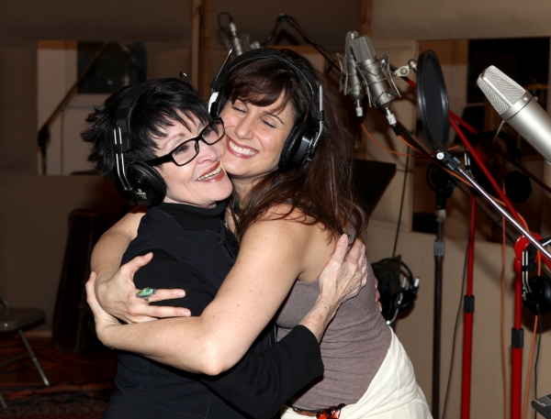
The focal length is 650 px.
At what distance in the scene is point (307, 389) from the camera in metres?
1.71

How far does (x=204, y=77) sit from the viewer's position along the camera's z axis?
4270 millimetres

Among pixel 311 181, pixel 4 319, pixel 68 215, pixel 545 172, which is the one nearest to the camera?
pixel 311 181

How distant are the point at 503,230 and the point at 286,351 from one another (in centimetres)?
147

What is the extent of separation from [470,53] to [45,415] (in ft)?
15.0

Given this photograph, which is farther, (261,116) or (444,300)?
(444,300)

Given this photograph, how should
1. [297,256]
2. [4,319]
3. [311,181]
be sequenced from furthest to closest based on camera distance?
[4,319] → [311,181] → [297,256]

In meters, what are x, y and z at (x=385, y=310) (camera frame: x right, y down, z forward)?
(0.46, 0.42, 2.72)

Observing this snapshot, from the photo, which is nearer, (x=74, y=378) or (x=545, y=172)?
(x=545, y=172)

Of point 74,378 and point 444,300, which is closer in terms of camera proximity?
point 444,300

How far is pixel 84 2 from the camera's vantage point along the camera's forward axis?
4.32 meters

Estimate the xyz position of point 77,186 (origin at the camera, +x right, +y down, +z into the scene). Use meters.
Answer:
(-1.55, -0.18, 5.09)

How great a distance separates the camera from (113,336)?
140cm

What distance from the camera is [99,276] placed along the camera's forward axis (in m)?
1.61

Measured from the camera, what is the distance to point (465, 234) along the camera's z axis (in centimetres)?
586

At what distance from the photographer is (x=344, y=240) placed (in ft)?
5.28

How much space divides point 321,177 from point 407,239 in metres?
1.93

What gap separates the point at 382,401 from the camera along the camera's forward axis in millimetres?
1680

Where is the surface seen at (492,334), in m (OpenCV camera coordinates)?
(1.06, 0.61, 3.17)

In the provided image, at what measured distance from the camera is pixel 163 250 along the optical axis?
1.39 metres

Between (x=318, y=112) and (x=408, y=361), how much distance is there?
0.73 m

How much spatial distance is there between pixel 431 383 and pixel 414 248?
727 millimetres

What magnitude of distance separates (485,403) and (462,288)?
577mm
